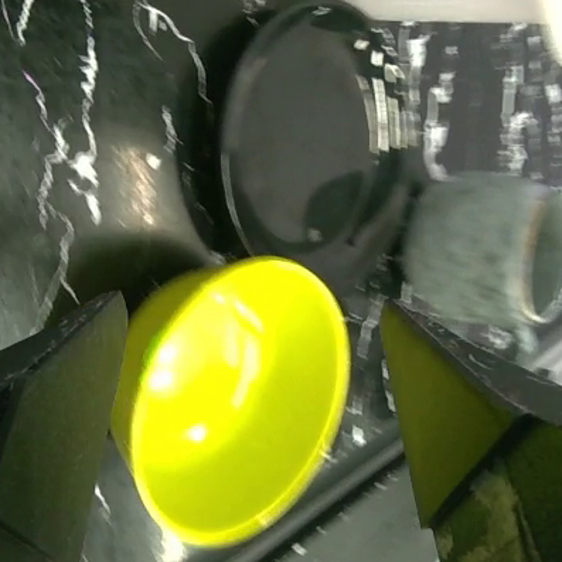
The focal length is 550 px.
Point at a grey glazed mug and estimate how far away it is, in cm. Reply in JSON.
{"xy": [490, 244], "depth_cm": 30.7}
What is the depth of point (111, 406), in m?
0.134
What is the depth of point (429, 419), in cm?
11.0
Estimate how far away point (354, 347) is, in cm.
35.0
